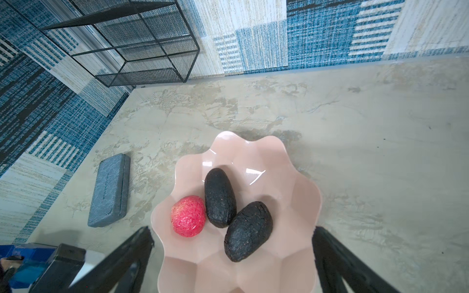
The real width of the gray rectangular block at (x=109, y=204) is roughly 8 cm.
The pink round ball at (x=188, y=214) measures 5 cm across.
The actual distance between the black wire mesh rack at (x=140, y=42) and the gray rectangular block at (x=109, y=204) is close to 43 cm.
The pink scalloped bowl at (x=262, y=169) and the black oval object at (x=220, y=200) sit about 9 cm from each other.
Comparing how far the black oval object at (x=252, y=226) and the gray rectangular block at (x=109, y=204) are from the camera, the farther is the gray rectangular block.
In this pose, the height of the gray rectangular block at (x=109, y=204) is 3 cm.
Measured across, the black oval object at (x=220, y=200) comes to 5 cm.
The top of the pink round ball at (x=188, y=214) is 7 cm above the work surface.
